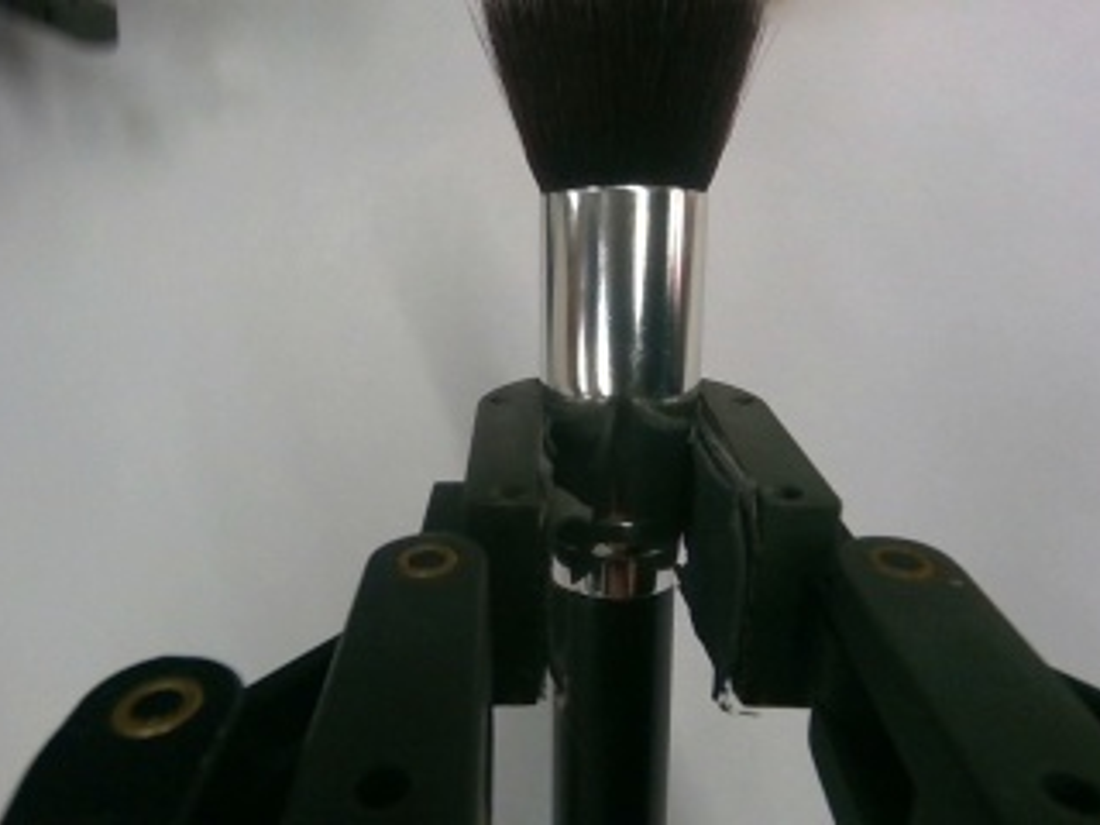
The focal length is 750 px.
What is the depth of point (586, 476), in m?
0.086
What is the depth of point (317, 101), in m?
0.282
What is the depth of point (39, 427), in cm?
24.5
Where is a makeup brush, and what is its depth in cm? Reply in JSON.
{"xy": [623, 70], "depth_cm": 7.9}
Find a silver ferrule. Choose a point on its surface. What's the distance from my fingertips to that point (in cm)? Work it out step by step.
Where the fingertips would meet: pixel (604, 455), depth ≈ 11.2 cm
Silver ferrule: pixel (620, 232), depth ≈ 8.3 cm
Ahead = object depth - fingertip depth = 8.3 - 11.2 = -2.9 cm
Right of the fingertips ≈ 0.0 cm
Down from the fingertips ≈ -2.7 cm
Distance = sqrt(ahead^2 + right^2 + down^2) = sqrt((-2.9)^2 + 0.0^2 + (-2.7)^2) = 4.0 cm
